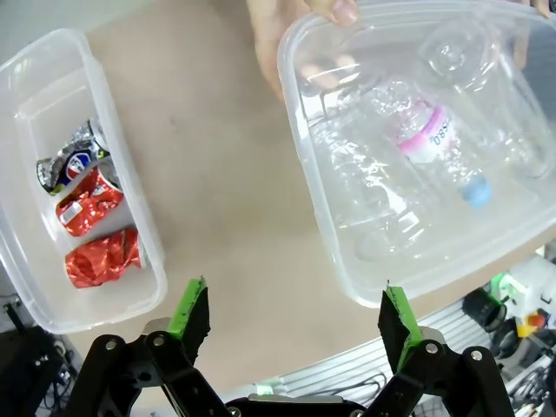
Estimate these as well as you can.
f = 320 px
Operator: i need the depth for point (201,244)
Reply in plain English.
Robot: 41.7 centimetres or so.
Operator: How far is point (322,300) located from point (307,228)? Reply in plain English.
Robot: 11.8 centimetres
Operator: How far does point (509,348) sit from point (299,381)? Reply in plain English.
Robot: Just about 69.2 centimetres.
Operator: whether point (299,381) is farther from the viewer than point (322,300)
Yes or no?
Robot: Yes.
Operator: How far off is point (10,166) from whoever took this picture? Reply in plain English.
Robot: I'd say 35.0 centimetres.
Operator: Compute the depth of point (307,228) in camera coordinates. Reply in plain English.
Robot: Approximately 42.9 centimetres.
